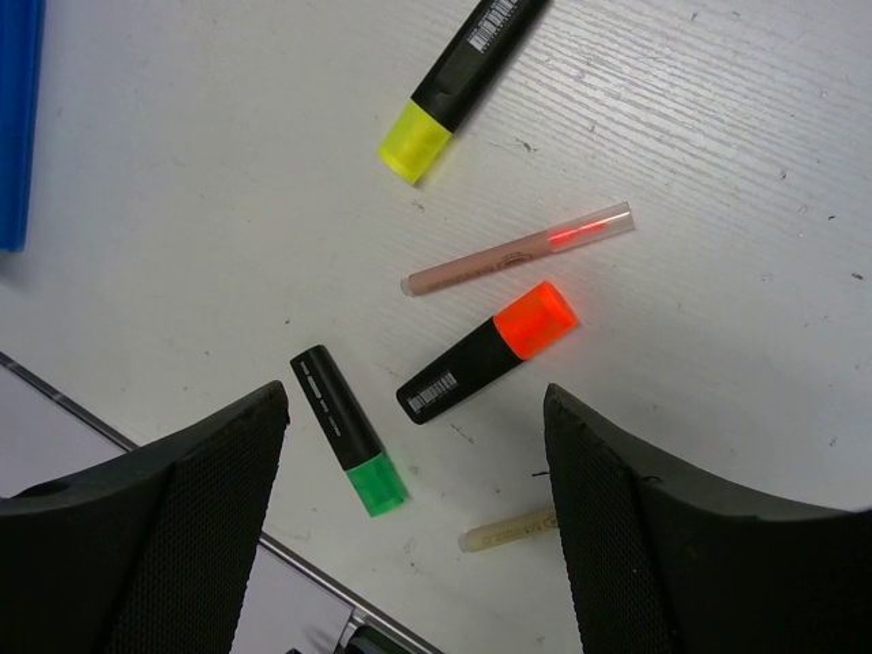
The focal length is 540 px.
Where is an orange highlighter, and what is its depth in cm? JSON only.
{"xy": [537, 319], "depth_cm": 25.6}
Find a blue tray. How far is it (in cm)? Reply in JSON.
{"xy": [17, 164], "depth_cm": 36.2}
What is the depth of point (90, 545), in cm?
6.5
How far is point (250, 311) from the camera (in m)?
0.331
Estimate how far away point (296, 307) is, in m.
0.319
